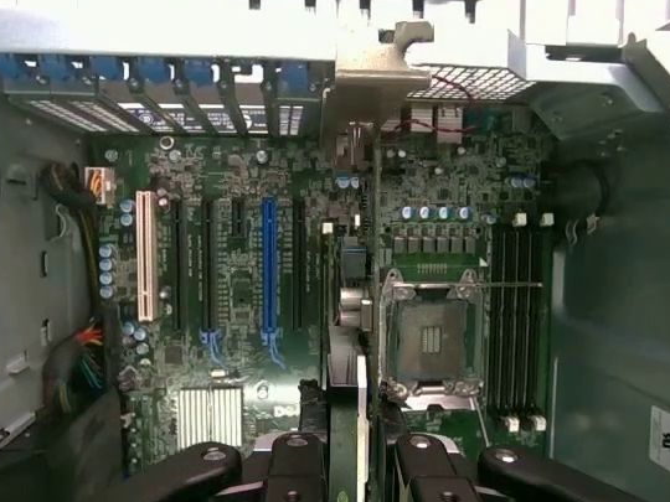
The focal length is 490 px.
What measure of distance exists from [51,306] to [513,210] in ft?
1.009

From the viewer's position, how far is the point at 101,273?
32.3cm

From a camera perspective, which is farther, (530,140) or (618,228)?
(530,140)

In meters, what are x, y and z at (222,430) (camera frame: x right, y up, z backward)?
(-0.079, -0.126, -0.340)

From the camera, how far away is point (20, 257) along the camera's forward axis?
0.806 ft

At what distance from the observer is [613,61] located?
22.1cm

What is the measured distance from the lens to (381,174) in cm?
34.1

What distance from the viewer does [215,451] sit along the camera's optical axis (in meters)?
0.100

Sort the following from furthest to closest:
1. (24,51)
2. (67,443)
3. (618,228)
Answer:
(618,228) → (67,443) → (24,51)

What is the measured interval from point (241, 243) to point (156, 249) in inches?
2.25

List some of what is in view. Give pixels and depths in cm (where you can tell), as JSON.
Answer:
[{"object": "processor socket", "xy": [427, 340], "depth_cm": 35.5}, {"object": "motherboard", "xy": [230, 360], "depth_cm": 34.0}, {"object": "gpu", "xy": [361, 372]}, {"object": "open computer case", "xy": [5, 260], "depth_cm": 23.1}]

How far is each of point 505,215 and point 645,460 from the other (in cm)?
17.1

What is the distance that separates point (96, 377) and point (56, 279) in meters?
0.068

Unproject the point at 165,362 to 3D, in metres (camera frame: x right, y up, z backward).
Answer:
(-0.117, -0.077, -0.336)

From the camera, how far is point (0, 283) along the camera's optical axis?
22.7 cm

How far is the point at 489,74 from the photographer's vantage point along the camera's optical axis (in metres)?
0.214

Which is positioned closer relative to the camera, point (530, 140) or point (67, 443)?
point (67, 443)

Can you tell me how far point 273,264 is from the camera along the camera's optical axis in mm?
338
